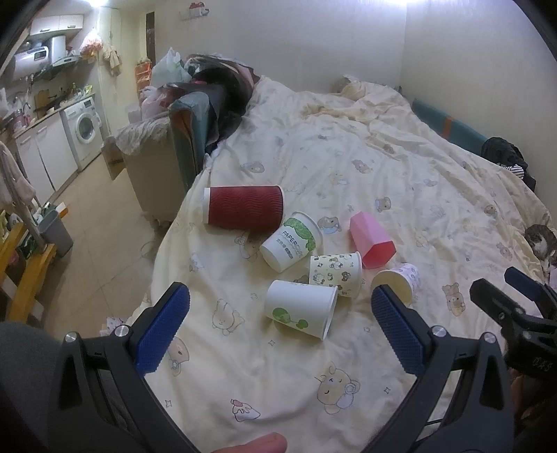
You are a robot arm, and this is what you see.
(1) Which sits closer to the camera, the bear-print cup seen at (336, 274) or the dark red ribbed cup seen at (243, 208), in this frame?
Solution: The closer one is the bear-print cup.
(2) I want the one farther from the camera, the pink-patterned cup seen at (397, 280) or the pink faceted cup seen at (371, 240).
Solution: Probably the pink faceted cup.
(3) At what distance from the camera does pixel (398, 197) appear? I need it in inches.
Solution: Its depth is about 19.2 in.
(4) Pixel (250, 322) closer than pixel (140, 183)?
Solution: yes
(5) From this vantage point, how far off is pixel (347, 273)? I need it in inches.
Solution: 10.5 in from the camera.
(6) What's the distance to pixel (424, 121) from the camera position? I need it in inches.
Solution: The camera is 45.5 in from pixel (424, 121).
(7) Is pixel (197, 66) more than 24 in from where the picture was taken?
Solution: yes
